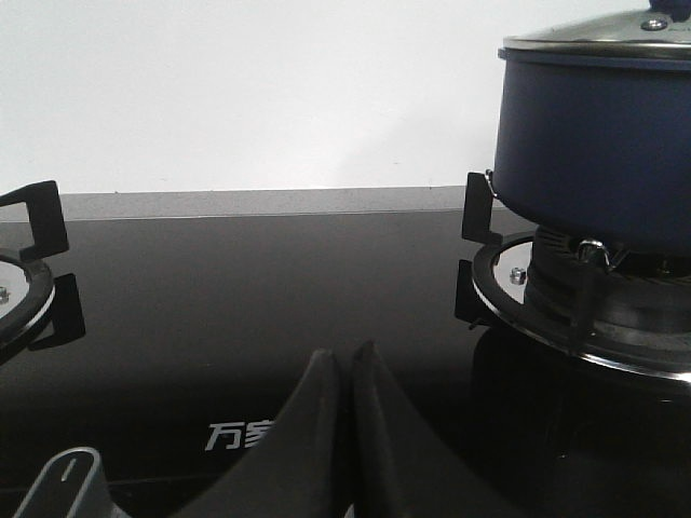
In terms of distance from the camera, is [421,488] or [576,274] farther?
[576,274]

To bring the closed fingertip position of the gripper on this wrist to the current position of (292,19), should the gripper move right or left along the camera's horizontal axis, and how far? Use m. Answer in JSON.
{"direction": "left", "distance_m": 0.050}

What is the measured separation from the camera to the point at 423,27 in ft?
1.684

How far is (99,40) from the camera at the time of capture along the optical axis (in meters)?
0.486

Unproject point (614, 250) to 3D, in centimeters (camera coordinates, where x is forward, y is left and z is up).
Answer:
(25.2, -12.6, -0.6)

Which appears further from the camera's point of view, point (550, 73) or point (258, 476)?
point (550, 73)

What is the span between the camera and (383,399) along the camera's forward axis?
9.1 cm

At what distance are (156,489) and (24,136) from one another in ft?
1.418

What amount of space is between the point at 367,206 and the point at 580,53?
11.45 inches

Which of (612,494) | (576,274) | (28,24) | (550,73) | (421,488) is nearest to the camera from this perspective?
(421,488)

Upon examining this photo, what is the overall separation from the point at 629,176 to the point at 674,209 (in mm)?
23

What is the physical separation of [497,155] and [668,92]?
0.106 metres

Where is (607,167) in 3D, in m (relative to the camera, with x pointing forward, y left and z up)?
(0.240, -0.117, 0.031)

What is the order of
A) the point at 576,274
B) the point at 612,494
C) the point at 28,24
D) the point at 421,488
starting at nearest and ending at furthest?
the point at 421,488
the point at 612,494
the point at 576,274
the point at 28,24

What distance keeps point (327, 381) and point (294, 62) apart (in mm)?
460

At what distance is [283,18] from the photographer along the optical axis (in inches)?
19.55

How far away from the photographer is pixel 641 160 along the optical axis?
0.758 ft

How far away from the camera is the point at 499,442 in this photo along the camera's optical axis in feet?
0.734

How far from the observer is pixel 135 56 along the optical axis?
0.494 m

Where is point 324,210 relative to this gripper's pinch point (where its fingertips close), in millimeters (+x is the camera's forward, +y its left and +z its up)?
(377, 20, 58)

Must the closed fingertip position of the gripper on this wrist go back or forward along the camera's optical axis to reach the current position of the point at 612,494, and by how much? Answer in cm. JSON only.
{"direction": "forward", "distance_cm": 8.4}

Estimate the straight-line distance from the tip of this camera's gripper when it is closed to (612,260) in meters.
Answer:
0.185

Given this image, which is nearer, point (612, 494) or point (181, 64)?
point (612, 494)

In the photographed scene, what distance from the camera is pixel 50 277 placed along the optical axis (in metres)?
0.343

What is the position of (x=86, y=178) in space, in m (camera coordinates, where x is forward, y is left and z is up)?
(0.533, 0.257, 0.059)

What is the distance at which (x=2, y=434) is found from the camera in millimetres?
230

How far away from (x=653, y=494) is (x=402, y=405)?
6.54 inches
